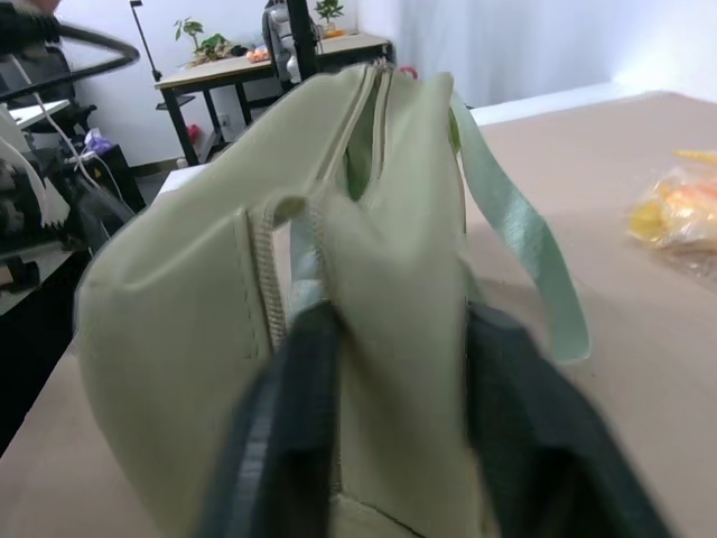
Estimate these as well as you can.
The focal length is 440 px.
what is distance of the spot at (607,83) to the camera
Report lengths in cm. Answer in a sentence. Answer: Seen from the camera, the spot at (607,83) lies at a depth of 72 cm.
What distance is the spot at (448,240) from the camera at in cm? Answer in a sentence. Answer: The spot at (448,240) has a depth from the camera of 9 cm.
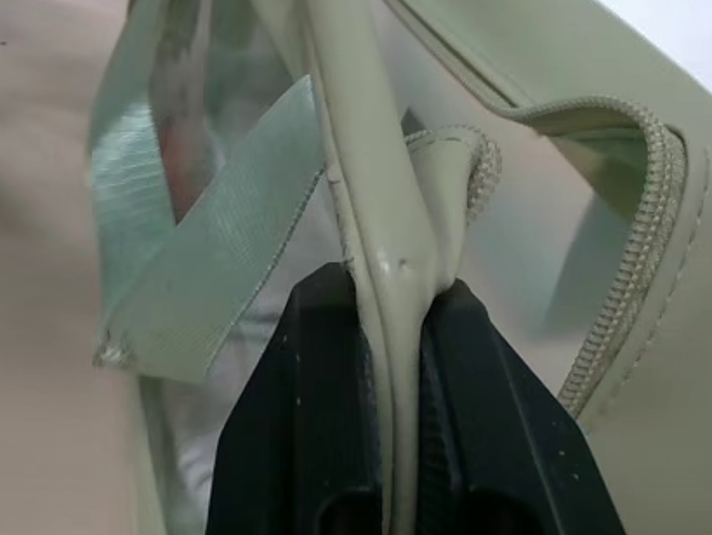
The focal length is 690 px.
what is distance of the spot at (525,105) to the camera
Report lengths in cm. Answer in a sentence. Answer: Seen from the camera, the spot at (525,105) lies at a depth of 11 cm.
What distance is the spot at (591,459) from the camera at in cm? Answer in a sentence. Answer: The spot at (591,459) has a depth from the camera of 7 cm.
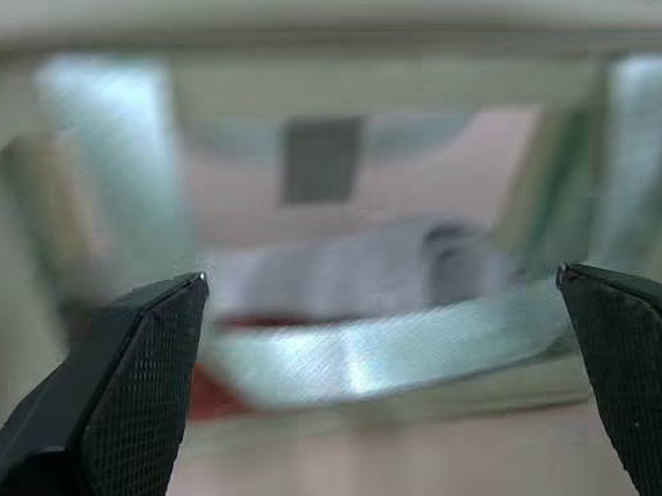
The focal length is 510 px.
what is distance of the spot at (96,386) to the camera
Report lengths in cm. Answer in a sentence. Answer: Seen from the camera, the spot at (96,386) lies at a depth of 6 cm.
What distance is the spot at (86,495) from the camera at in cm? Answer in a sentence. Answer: The spot at (86,495) has a depth from the camera of 6 cm.
